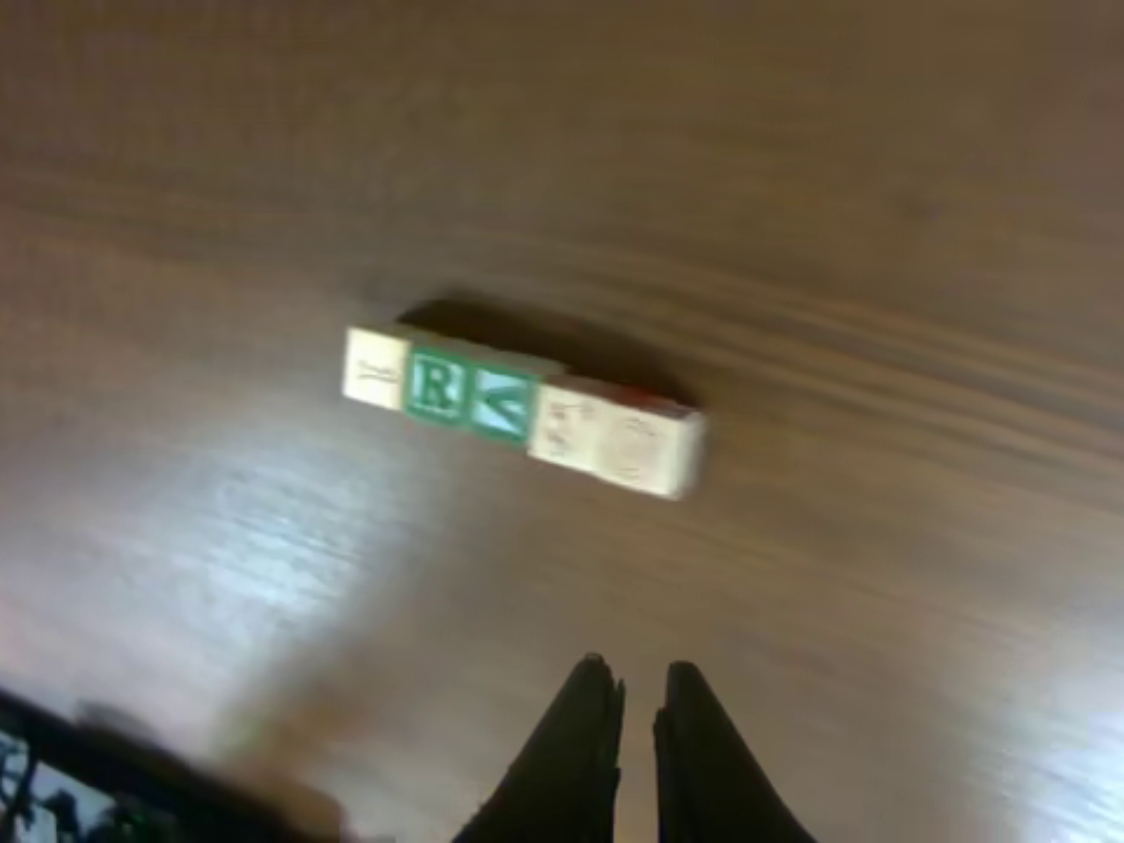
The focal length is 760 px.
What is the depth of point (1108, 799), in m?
0.283
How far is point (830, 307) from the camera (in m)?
0.283
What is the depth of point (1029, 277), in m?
0.260
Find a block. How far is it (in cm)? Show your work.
Pixel: (375, 350)
Edge pixels: (369, 401), (380, 334)
Apparent size = sqrt((380 - 369)**2 + (401 - 334)**2) = 68 px
Actual size ~ 2.9 cm
Distance = focal length * actual size / apparent size = 760 * 2.9 / 68 = 32.4 cm
